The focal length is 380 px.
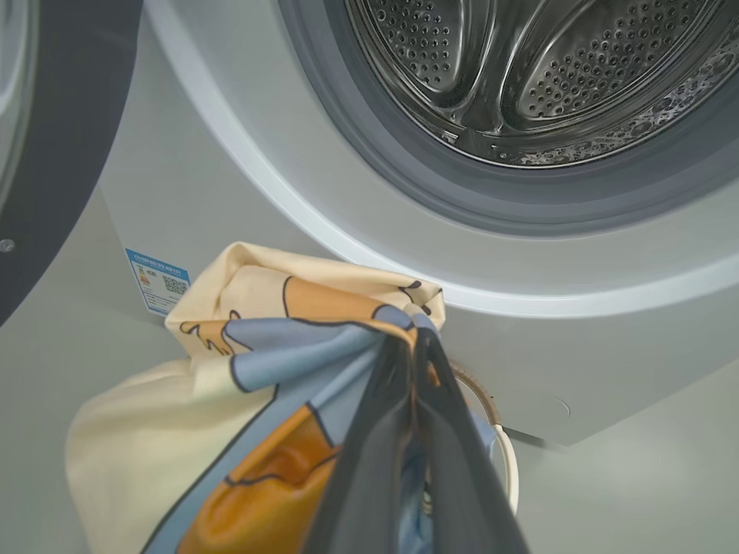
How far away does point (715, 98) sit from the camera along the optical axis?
0.225m

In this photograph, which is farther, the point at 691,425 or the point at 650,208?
the point at 691,425

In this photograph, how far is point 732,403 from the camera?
2.178ft

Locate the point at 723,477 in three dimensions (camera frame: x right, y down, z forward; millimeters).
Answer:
(592, 336, 546)

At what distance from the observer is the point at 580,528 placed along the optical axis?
1.458 feet

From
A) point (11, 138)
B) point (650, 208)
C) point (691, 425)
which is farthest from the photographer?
point (691, 425)

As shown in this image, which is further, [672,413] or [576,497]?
[672,413]

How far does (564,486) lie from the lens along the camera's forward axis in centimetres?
47.7

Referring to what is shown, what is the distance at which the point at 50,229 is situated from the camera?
19.6cm

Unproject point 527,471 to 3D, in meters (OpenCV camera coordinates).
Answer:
(0.212, 0.262, 0.479)

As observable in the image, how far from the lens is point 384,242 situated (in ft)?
1.079

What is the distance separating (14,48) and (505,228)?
0.292m

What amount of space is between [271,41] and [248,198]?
11.2 centimetres

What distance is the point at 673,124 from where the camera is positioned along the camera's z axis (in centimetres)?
24.7

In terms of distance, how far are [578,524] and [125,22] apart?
639 mm

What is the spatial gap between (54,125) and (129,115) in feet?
0.388

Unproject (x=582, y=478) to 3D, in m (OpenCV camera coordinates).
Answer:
(0.299, 0.285, 0.490)

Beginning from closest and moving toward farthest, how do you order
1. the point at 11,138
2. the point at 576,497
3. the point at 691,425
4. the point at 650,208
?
the point at 11,138 → the point at 650,208 → the point at 576,497 → the point at 691,425

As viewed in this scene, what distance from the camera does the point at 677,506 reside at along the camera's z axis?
494 millimetres

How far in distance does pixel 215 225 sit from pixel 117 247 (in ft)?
0.992

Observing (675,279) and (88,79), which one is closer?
(88,79)

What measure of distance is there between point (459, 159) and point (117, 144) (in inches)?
10.25

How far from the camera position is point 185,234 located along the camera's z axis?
35.5 cm
